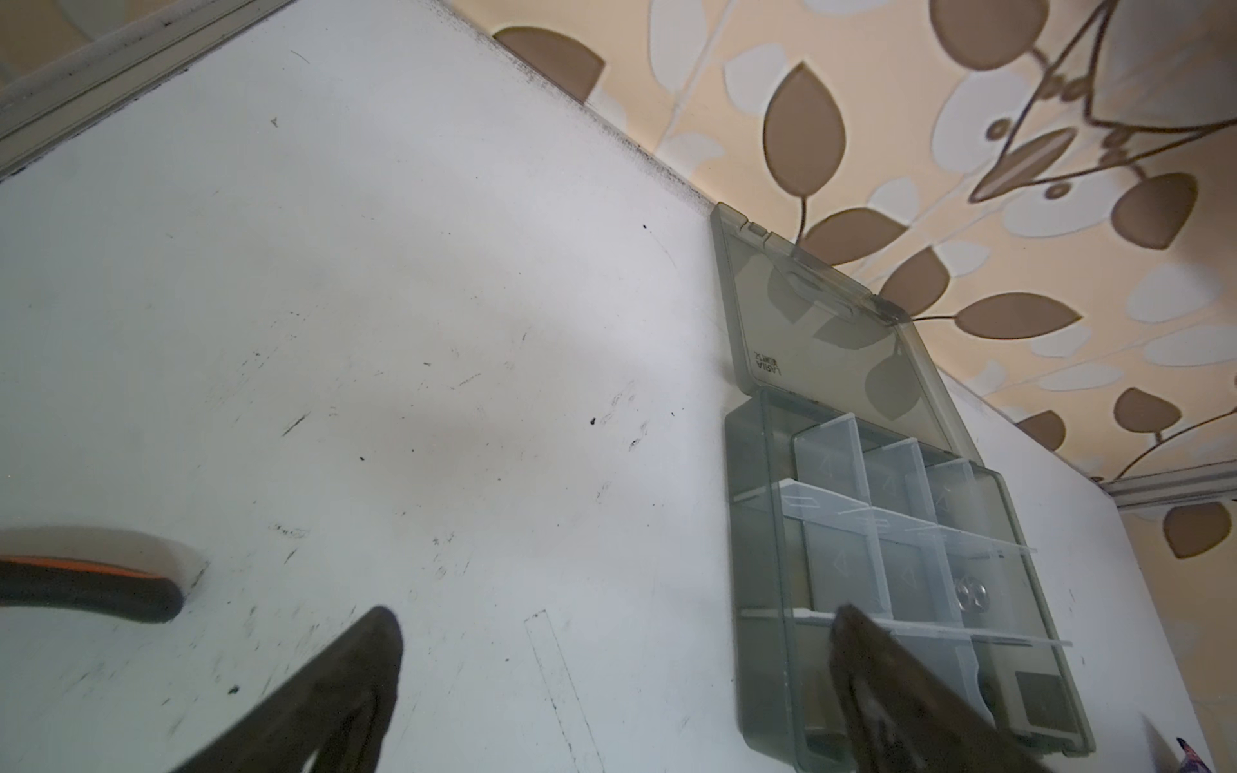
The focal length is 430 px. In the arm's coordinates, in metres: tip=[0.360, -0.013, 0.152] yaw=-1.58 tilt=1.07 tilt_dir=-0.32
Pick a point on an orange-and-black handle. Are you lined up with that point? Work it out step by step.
Orange-and-black handle: pixel (118, 600)
Where the gripper would land if it went straight down: (471, 640)
Gap right in the picture ≈ -0.122 m
Gap up in the picture ≈ 0.011 m
Picture right, in the arm's axes = (cos(yaw), sin(yaw)) = (cos(-1.58), sin(-1.58)) = (-0.009, -1.000)
Picture up, in the arm's axes = (-sin(yaw), cos(yaw)) = (1.000, -0.009)
Move = gap right × picture right + gap up × picture up = -0.122 × (-0.009, -1.000) + 0.011 × (1.000, -0.009) = (0.012, 0.122) m
Goal = tip + move = (0.360, -0.013) + (0.012, 0.122) = (0.372, 0.109) m
Distance to move = √(0.012² + 0.122²) = 0.123 m
Lined up (within 0.02 m)? 0.123 ≥ 0.02, so no
